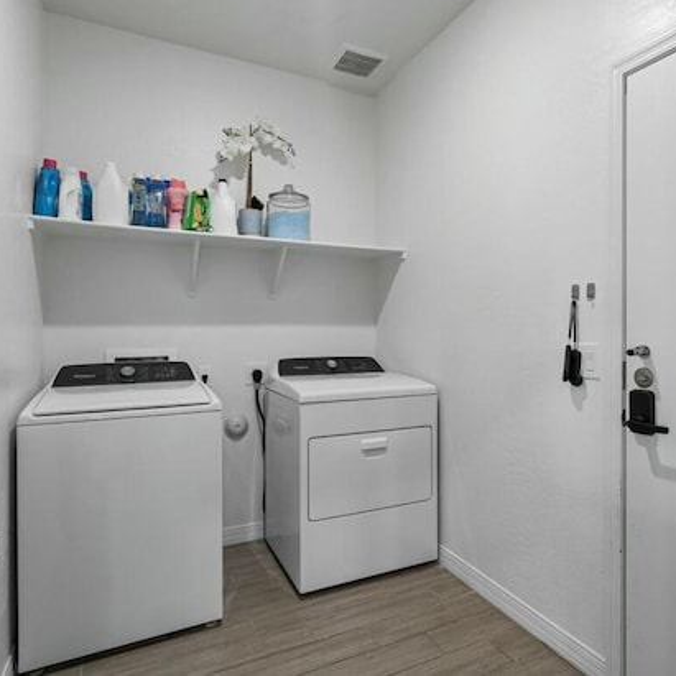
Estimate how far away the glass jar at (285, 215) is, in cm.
257.8
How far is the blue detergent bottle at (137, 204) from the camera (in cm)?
226.0
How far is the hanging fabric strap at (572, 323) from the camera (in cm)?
168.2
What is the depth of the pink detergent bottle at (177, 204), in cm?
233.4
